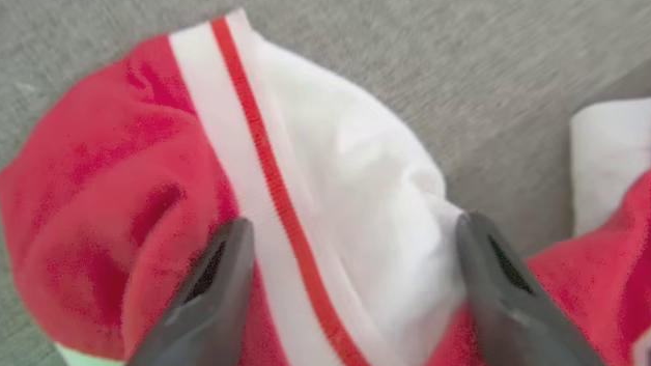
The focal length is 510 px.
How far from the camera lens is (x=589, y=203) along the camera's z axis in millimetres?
126

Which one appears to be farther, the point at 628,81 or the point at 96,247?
the point at 628,81

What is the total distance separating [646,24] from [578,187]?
55 millimetres

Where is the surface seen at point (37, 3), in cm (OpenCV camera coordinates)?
(-6.4, -4.0, 11.4)

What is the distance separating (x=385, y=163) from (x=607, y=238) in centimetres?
4.8

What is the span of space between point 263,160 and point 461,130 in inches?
2.08

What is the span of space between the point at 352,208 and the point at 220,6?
5.8 centimetres

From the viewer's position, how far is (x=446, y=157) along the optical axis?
0.13 meters

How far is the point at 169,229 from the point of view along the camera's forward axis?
0.10 meters

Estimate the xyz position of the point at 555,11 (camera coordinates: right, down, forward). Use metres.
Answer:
(0.063, -0.047, 0.133)

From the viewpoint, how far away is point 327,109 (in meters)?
0.11

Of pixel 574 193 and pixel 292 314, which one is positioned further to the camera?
pixel 574 193

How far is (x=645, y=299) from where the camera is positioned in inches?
4.10

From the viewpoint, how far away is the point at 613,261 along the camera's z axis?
0.324 ft

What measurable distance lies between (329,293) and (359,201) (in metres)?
0.02

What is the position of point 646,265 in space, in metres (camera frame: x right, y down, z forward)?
(0.069, 0.018, 0.106)

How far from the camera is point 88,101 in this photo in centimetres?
10.5

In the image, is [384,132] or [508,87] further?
[508,87]

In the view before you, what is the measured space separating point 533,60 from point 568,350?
0.288ft

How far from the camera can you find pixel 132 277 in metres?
0.10

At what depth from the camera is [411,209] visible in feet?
0.32
